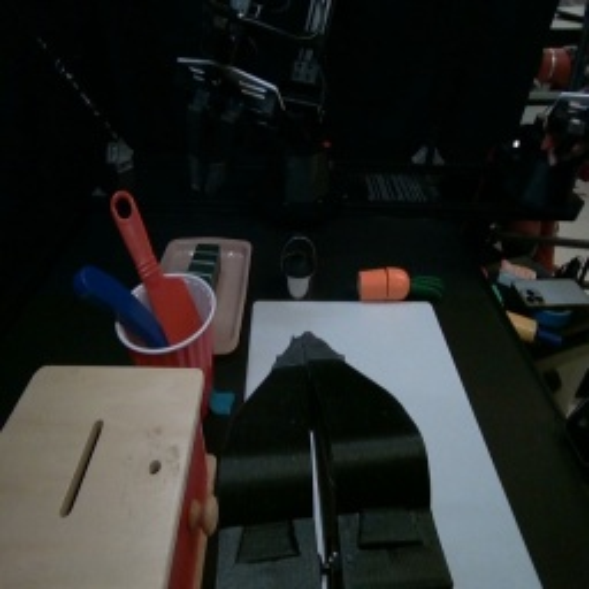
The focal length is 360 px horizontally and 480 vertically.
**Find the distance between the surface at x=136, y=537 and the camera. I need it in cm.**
Its depth is about 22.1 cm.

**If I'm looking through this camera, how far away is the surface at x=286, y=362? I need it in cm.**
The surface at x=286, y=362 sits about 11.8 cm away.

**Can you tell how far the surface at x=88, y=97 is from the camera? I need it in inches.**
Roughly 29.7 in.

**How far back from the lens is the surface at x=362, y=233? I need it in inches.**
Looks like 26.6 in.

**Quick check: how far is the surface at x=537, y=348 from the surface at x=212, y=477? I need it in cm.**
They're about 82.6 cm apart.

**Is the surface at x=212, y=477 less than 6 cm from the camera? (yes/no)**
no

